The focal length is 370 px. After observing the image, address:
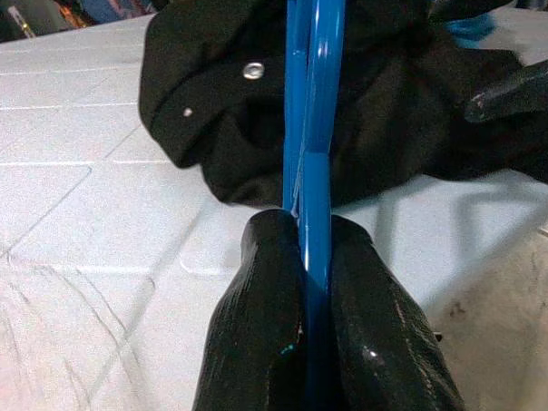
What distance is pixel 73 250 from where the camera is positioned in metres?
0.222

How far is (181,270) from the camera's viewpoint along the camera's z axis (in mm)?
204

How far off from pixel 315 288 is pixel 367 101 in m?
0.183

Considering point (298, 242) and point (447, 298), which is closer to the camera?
point (298, 242)

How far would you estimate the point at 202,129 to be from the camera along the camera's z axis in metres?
0.218

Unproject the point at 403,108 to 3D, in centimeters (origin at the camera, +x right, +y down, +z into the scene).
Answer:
(7.9, -5.9, 22.2)

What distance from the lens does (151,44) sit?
0.825ft

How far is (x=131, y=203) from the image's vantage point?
0.252 metres

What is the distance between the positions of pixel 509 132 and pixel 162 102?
21.9 cm

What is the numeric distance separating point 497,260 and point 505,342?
0.840m

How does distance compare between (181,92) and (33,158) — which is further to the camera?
(33,158)

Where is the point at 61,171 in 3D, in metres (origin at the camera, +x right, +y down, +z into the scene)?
(-0.168, -0.027, 0.291)

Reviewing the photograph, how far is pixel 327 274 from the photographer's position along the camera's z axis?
7.2 centimetres

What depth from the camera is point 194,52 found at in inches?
9.07

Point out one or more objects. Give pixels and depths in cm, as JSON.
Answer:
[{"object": "small metal snap", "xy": [253, 71], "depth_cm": 22.3}]

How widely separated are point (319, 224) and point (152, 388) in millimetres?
123

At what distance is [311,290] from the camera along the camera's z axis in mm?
71
